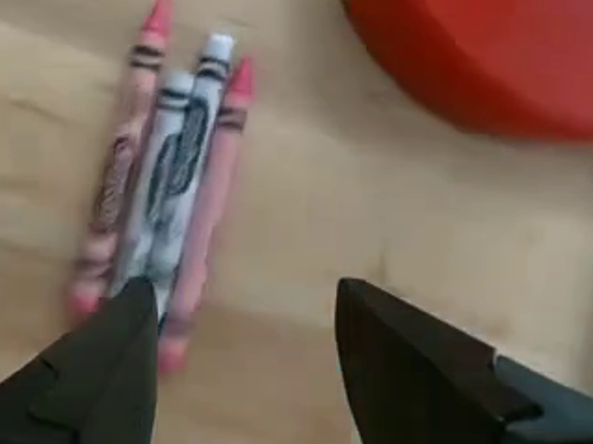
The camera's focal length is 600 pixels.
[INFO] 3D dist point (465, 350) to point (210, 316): 110 mm
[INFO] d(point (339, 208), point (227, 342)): 53 mm
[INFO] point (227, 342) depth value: 181 mm
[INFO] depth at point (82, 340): 75 mm
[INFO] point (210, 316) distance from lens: 179 mm
